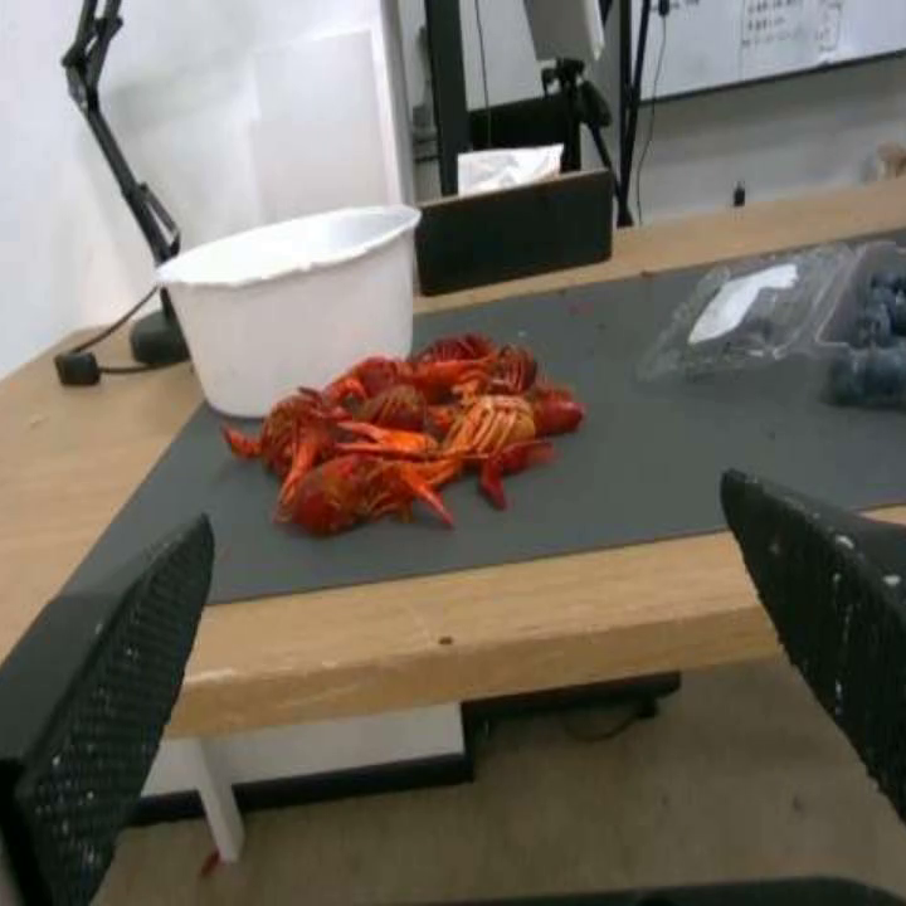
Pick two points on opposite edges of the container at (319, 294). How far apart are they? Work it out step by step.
Physical size ≈ 18.9 cm
Opposite edges: (188, 348), (413, 256)
Size in the image = √((413 − 188)² + (348 − 256)²) = 243 px
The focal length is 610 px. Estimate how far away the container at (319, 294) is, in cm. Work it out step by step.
Distance = focal length × physical size / size in the image = 610 × 18.9 / 243 = 47.4 cm
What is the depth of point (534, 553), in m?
0.297
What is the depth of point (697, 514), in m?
0.300
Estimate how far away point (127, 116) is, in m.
0.799
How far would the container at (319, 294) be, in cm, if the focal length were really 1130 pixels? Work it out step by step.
Distance = focal length × physical size / size in the image = 1130 × 18.9 / 243 = 87.9 cm
